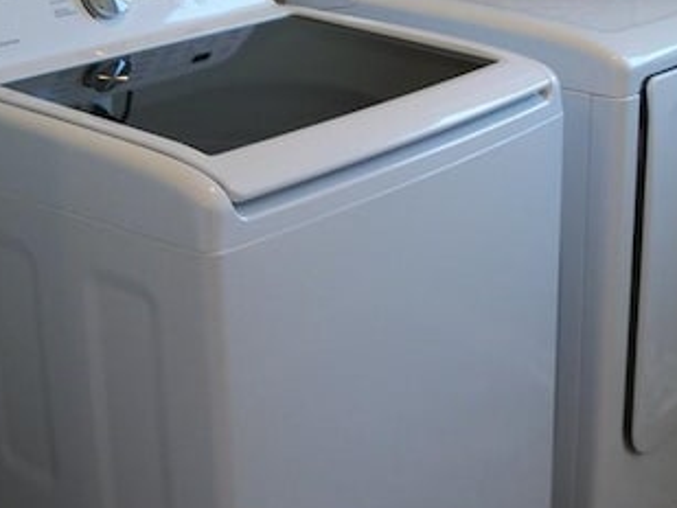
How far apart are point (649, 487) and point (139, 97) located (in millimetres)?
1138

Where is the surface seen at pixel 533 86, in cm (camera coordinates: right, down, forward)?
(25, -22, 179)

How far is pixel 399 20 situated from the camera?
219 centimetres

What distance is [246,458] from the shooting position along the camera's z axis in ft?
4.99

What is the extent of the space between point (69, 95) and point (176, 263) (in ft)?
1.26

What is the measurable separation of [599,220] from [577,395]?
0.30 m

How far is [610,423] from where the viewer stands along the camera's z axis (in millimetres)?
2176

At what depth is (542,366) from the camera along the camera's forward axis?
1958 millimetres

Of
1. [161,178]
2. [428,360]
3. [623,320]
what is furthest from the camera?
[623,320]

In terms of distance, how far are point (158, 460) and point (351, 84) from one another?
54 centimetres

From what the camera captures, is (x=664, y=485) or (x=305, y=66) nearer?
(x=305, y=66)

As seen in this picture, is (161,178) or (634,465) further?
(634,465)

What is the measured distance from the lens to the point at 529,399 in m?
1.95

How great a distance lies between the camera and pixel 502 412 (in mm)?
1899

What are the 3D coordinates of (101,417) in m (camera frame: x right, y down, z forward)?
(-0.27, 0.19, 1.61)

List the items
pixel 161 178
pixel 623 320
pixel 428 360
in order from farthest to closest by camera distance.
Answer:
1. pixel 623 320
2. pixel 428 360
3. pixel 161 178

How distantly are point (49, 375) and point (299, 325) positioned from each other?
0.34 metres

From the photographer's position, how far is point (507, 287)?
1.83 meters

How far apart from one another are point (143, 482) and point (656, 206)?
2.98 feet

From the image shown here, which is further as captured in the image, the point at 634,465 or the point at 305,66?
the point at 634,465

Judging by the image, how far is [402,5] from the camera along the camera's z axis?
7.19 feet

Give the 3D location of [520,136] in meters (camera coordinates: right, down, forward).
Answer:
(0.23, -0.15, 1.78)

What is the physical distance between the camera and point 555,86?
6.02 feet
